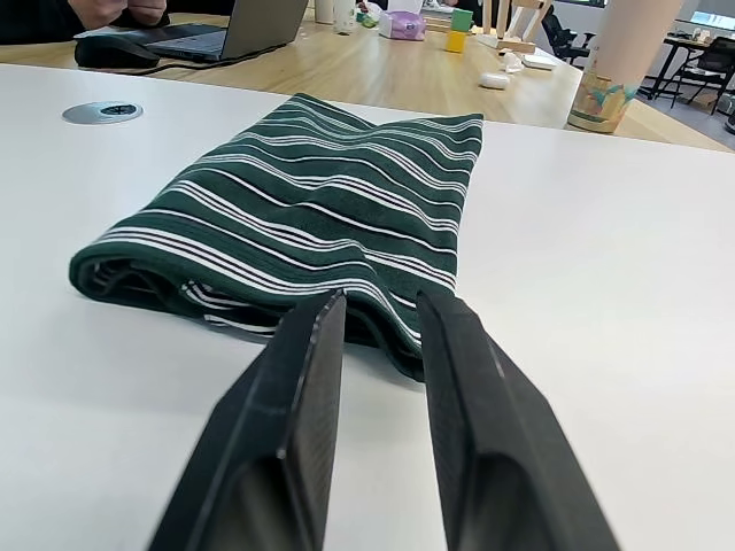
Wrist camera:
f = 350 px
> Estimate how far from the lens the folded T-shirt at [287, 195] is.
Measured from the camera, the folded T-shirt at [287, 195] is 0.192 m away.
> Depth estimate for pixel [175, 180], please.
Pixel [175, 180] is at a depth of 0.177 m.
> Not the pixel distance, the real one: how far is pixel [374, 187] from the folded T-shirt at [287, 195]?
The folded T-shirt at [287, 195] lies at a distance from pixel [374, 187] of about 0.049 m.
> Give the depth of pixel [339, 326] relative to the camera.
Pixel [339, 326] lies at roughly 0.097 m from the camera.
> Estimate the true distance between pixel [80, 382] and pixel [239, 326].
Taking depth into account, pixel [80, 382] and pixel [239, 326] are 0.055 m apart.
